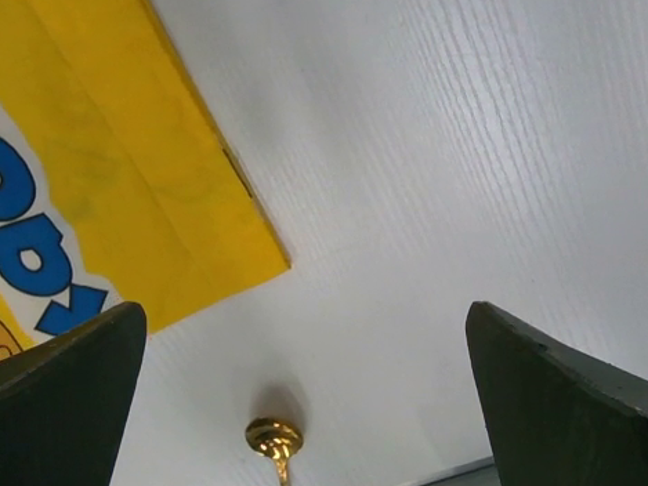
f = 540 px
> What is the depth value of the spot at pixel 563,468 in inches?
roughly 3.7 inches
> Figure out the depth difference between the spoon @ 278,445 and the closer spot at pixel 300,140
(in inches)
roughly 2.5 inches
> Guess how far the spot at pixel 503,330 is from the lens. (in inches)
roughly 4.9 inches
> Depth of the spot at pixel 365,98 from the viewer in inches?
roughly 9.9 inches
> Depth of the spot at pixel 442,144 from the viewer in inches?
roughly 10.3 inches
> Report the depth value at the spot at pixel 433,24. (in inches)
roughly 9.4 inches
> How far into the scene is the spot at pixel 460,373, counting from the camera in inches?
roughly 12.5 inches
> If you measured straight from the spoon @ 278,445 to the spot at pixel 442,144 with a ruler, what would you get in inches?
roughly 7.8 inches
